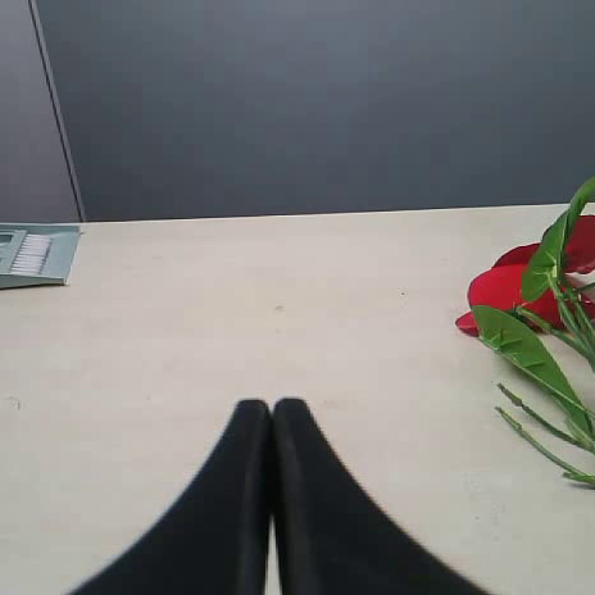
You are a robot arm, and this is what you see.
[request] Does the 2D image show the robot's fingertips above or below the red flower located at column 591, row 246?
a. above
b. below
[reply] b
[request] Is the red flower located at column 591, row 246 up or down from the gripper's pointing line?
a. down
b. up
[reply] a
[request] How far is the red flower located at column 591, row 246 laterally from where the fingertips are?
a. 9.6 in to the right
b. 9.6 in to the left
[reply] a
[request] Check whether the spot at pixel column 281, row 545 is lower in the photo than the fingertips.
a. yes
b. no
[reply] a
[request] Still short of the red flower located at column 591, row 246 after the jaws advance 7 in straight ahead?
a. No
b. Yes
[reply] b
